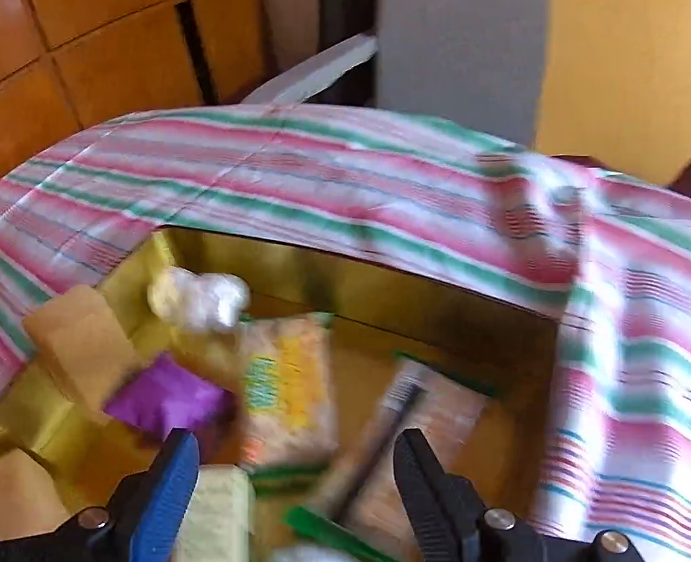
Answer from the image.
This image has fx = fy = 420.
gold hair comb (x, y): Not in view
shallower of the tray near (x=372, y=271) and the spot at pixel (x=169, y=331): The tray near (x=372, y=271)
